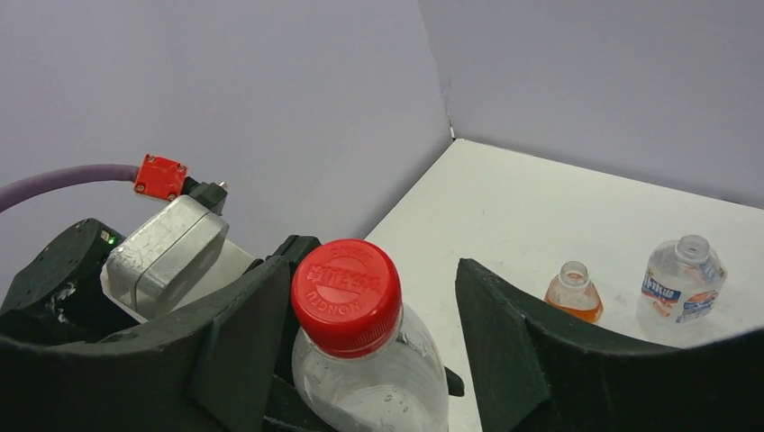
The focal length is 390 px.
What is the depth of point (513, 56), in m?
0.730
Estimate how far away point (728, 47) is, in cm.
51.0
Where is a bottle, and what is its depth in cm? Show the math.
Pixel: (571, 296)
Opposite edges: (554, 278), (601, 301)
Apparent span = sqrt((601 - 554)**2 + (301 - 278)**2) = 52 px
Actual span ~ 5.5 cm
Distance = focal length * actual span / apparent span = 390 * 5.5 / 52 = 41.2 cm
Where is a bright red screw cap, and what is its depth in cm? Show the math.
Pixel: (346, 283)
Opposite edges: (329, 243), (366, 353)
Apparent span = sqrt((366 - 329)**2 + (353 - 243)**2) = 116 px
Actual span ~ 3.7 cm
Distance = focal length * actual span / apparent span = 390 * 3.7 / 116 = 12.4 cm
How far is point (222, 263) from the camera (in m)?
0.189
